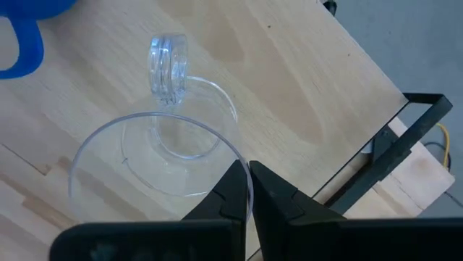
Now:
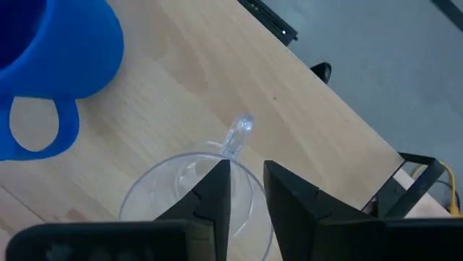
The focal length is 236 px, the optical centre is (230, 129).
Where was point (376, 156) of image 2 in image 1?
[378, 97]
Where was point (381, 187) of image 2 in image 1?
[380, 130]
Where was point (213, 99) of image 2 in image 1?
[199, 26]
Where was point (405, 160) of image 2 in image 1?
[409, 101]
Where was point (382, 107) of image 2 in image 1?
[385, 68]
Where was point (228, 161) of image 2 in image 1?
on the gripper
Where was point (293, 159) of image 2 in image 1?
[287, 98]
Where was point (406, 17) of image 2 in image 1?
out of view
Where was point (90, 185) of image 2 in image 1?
[66, 122]
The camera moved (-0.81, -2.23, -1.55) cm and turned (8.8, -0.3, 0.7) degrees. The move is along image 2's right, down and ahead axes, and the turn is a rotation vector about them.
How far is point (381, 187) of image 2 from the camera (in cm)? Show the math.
In image 1: (380, 130)
Lens distortion: small
Without the rotation = (380, 130) rotated by (-8.8, 0.3, -0.7) degrees = (384, 165)
Parallax in y = 165 - 187 = -22 px
Pixels from centre = 165 - 129 = 36 px
Depth = (focal length * move down - pixels from centre * move ahead) / parallax = (236 * (-2.23) - 36 * (-1.55)) / (-22) = (-526.28 - (-55.8)) / (-22) = -470.48 / (-22) = 21.4 cm
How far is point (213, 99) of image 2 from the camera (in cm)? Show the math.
In image 1: (199, 26)
Lens distortion: small
Without the rotation = (199, 26) rotated by (-8.8, 0.3, -0.7) degrees = (201, 67)
Parallax in y = 67 - 99 = -32 px
Pixels from centre = 67 - 129 = -62 px
Depth = (focal length * move down - pixels from centre * move ahead) / parallax = (236 * (-2.23) - (-62) * (-1.55)) / (-32) = (-526.28 - 96.1) / (-32) = -622.38 / (-32) = 19.4 cm
